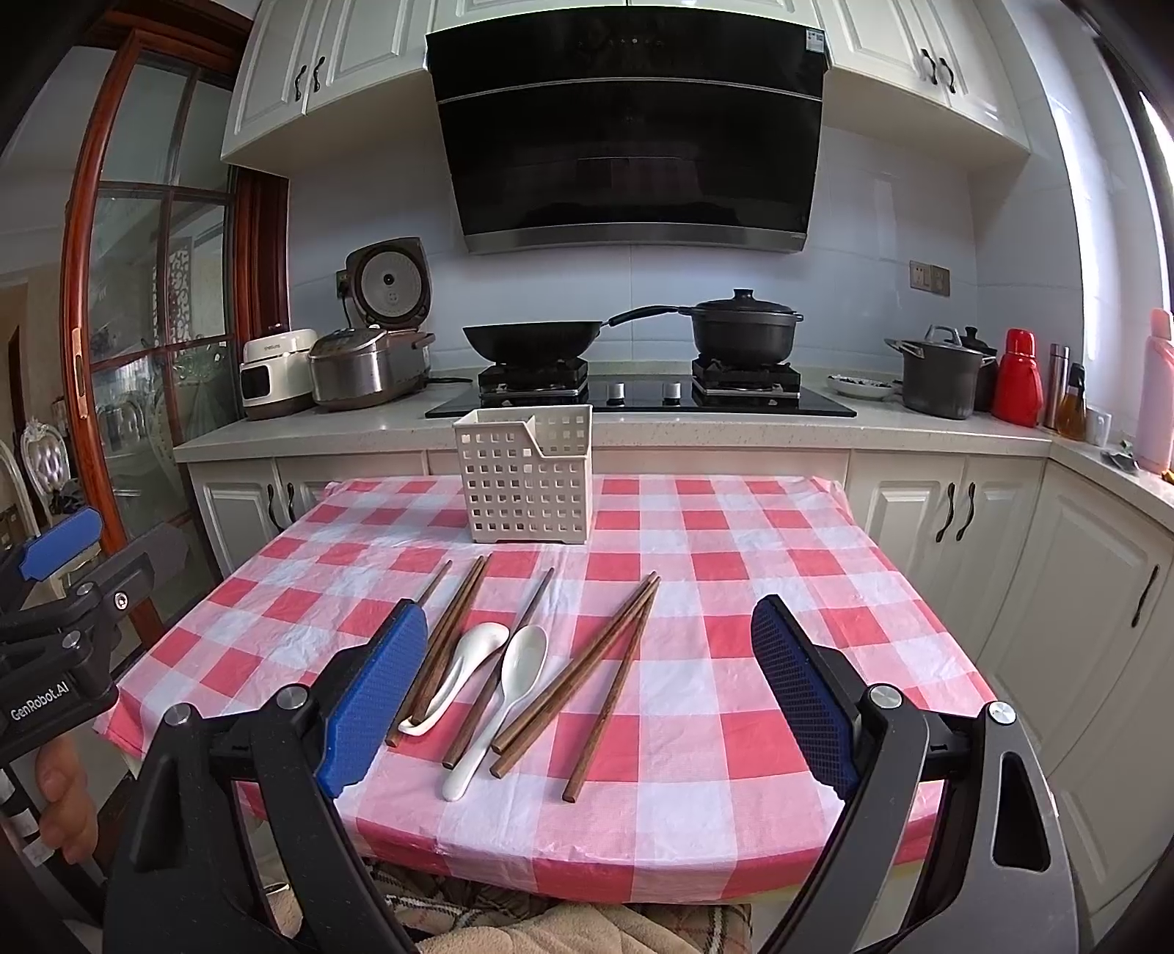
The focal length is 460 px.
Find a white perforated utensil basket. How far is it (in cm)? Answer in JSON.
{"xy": [523, 459], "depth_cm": 49.8}
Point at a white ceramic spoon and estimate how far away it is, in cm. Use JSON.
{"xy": [523, 657], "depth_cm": 34.3}
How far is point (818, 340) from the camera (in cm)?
118.9
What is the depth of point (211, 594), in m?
0.41
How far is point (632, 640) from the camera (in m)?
0.36
